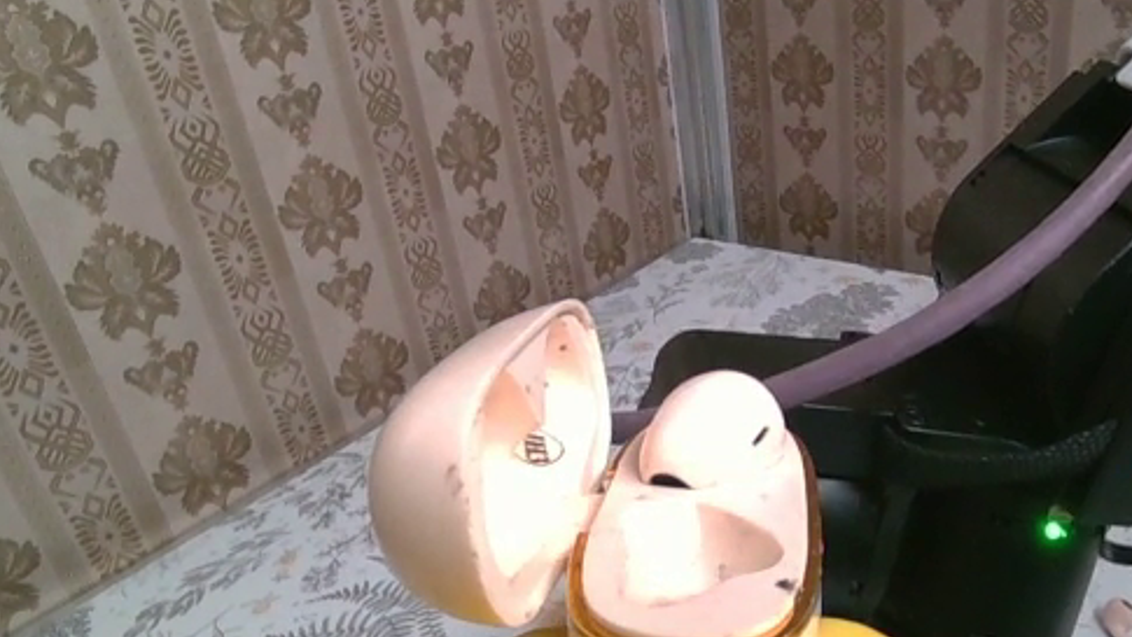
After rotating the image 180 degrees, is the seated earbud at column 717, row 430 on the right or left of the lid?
left

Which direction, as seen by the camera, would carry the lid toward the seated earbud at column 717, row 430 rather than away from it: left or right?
right

